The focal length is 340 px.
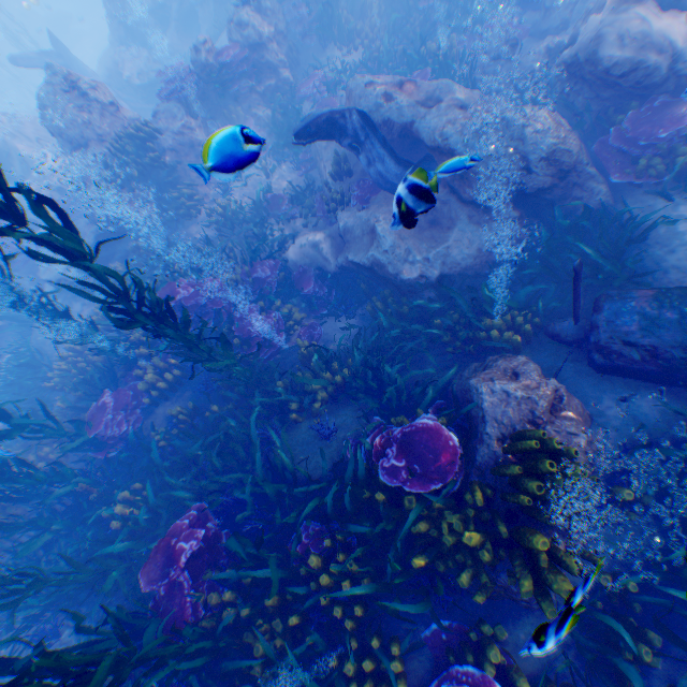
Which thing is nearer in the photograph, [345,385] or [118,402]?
[345,385]

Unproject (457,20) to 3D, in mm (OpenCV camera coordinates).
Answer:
(3781, -10667, 11359)

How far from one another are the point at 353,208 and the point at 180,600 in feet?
28.5

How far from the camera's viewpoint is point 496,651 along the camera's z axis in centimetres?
377

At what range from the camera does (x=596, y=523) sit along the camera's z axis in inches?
183

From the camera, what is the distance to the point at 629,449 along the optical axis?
497cm

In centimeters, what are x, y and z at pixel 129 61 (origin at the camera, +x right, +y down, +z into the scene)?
(-1064, -1400, 1706)

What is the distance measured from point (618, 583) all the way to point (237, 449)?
19.6 feet

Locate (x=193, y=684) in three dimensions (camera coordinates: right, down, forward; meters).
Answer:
(-1.92, 4.37, 4.40)

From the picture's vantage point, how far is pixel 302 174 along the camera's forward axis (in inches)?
448

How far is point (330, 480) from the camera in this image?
580 centimetres

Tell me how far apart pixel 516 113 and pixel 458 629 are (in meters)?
8.24

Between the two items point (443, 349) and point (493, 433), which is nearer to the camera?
point (493, 433)

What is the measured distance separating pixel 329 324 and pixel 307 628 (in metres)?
6.23

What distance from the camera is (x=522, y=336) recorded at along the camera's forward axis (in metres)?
6.61

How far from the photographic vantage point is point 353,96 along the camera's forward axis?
852cm

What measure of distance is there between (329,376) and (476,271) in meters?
4.02

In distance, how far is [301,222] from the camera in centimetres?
1044

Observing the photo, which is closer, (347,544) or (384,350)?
(347,544)

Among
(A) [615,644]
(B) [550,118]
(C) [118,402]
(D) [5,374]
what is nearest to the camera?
(A) [615,644]

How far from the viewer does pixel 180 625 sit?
454 cm

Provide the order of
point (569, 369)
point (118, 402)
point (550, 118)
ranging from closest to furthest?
point (569, 369)
point (550, 118)
point (118, 402)

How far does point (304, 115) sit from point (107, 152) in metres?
6.26
